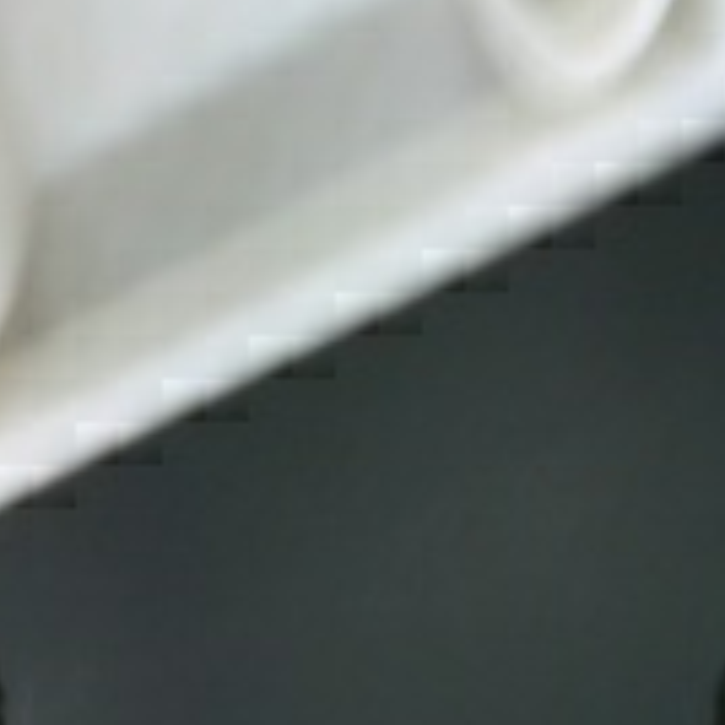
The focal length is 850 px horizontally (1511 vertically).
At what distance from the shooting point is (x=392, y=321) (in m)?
0.170

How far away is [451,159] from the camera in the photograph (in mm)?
155

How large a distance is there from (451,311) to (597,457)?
0.036 metres

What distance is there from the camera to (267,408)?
0.172 metres

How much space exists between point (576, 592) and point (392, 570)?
0.040 metres

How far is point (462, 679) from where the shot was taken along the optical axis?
189mm

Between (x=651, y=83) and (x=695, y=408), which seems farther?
(x=695, y=408)

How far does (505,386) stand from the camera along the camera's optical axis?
17.6 centimetres

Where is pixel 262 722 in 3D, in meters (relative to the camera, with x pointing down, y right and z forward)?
(0.044, -0.022, 0.186)

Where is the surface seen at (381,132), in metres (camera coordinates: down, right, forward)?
(-0.025, 0.004, 0.161)

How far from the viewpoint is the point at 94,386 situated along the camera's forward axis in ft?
0.441

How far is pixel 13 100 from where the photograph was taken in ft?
0.504

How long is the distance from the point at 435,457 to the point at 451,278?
0.022m

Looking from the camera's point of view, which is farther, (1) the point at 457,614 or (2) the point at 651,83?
(1) the point at 457,614

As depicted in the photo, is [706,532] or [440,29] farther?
[706,532]

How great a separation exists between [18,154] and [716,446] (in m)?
0.144

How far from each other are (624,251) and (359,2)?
0.060 metres

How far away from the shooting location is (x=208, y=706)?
0.604 ft

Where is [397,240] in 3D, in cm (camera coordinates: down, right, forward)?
(-1.1, 0.6, 13.8)

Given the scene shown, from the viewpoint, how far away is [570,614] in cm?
18.9
